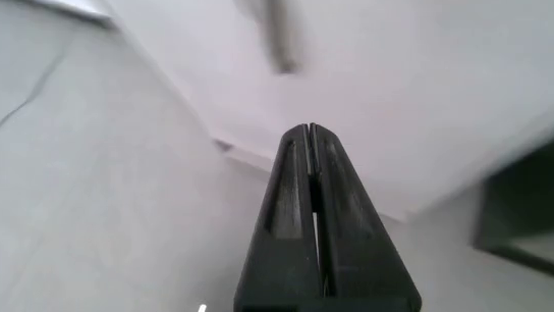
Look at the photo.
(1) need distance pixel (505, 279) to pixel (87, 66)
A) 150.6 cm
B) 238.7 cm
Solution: A)
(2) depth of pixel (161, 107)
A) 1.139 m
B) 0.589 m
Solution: A)
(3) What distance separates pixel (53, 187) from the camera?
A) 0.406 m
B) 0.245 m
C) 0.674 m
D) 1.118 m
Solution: D)
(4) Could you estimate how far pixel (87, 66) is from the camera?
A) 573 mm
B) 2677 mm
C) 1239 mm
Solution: C)
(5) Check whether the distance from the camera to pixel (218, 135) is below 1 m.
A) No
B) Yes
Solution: B)
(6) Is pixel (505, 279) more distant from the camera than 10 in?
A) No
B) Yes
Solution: B)
